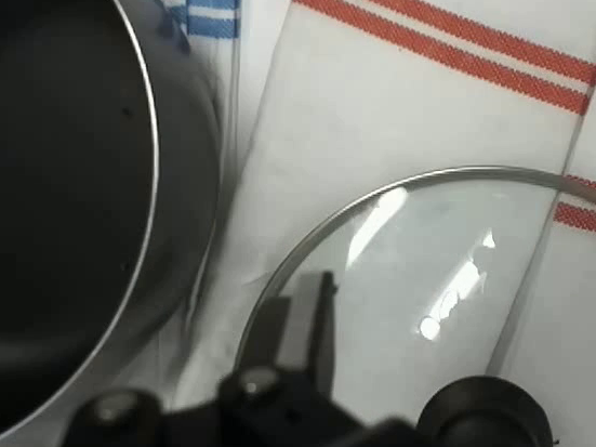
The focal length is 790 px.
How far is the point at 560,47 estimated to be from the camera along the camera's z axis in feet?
1.199

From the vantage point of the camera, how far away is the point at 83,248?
429mm

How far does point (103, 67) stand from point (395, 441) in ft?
1.197

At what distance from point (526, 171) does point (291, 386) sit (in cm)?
27.4

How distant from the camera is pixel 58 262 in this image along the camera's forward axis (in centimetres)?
43.3

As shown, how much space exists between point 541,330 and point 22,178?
27.9cm

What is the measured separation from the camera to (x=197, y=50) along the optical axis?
1.363 ft

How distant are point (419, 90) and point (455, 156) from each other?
37mm

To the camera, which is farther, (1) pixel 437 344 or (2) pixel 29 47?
(2) pixel 29 47

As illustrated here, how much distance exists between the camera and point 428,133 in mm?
380

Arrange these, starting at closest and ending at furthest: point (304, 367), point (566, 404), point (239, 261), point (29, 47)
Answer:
1. point (304, 367)
2. point (566, 404)
3. point (239, 261)
4. point (29, 47)

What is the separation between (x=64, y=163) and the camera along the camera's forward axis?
1.420 ft

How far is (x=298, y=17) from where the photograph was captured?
0.397 meters

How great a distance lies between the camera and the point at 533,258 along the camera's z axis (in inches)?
14.43

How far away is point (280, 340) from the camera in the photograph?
13.2 centimetres

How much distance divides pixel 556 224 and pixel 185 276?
174 mm

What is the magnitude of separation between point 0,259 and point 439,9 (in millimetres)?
262

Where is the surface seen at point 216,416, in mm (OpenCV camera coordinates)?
(-11, 28, 117)

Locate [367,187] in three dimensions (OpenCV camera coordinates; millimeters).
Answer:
(34, -17, 387)

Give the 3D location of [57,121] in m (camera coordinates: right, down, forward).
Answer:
(-0.124, -0.053, 0.434)

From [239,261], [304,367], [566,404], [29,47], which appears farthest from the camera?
[29,47]

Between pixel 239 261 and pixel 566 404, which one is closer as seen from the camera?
pixel 566 404

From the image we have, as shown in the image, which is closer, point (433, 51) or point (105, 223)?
point (433, 51)
